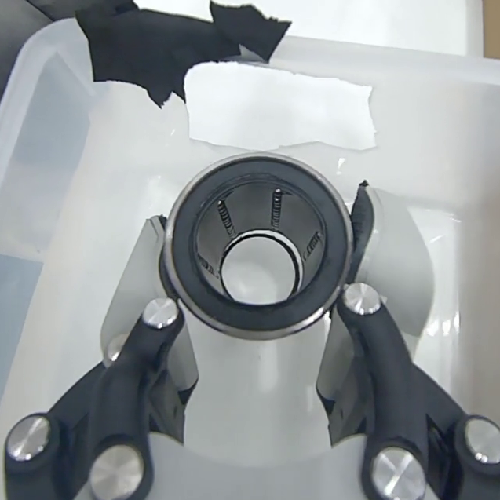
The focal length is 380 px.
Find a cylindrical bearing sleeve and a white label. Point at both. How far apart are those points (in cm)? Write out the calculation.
Cylindrical bearing sleeve: pixel (193, 267), depth ≈ 10.4 cm
White label: pixel (281, 105), depth ≈ 13.9 cm
Gap across the image ≈ 6.1 cm
Depth gap = 13.9 - 10.4 = 3.5 cm
Straight-line distance = √(gap across the image² + depth gap²) = √(6.1² + 3.5²) = 7.0 cm
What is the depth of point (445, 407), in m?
0.077
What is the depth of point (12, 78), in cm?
11.4
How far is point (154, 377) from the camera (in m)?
0.078
